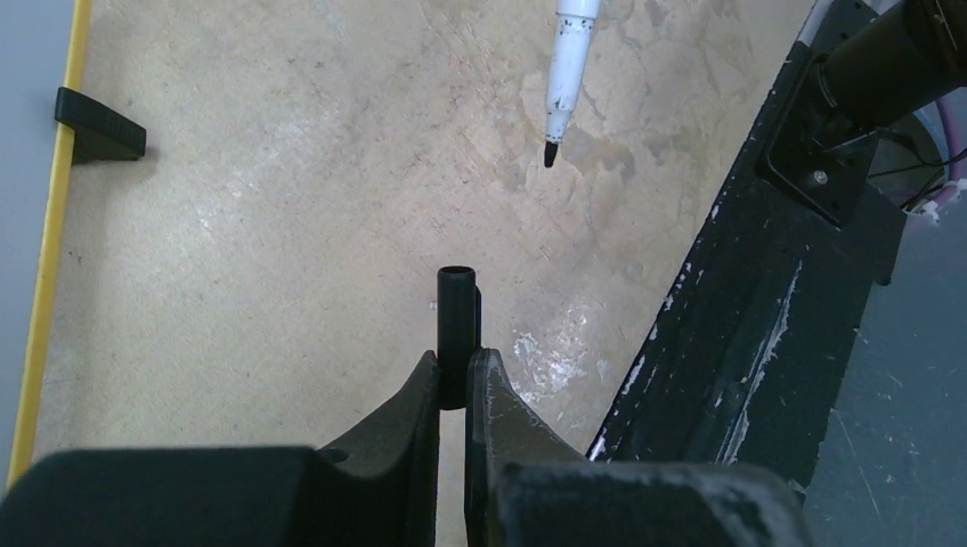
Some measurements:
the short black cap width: 1.2 cm
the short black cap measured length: 3.9 cm
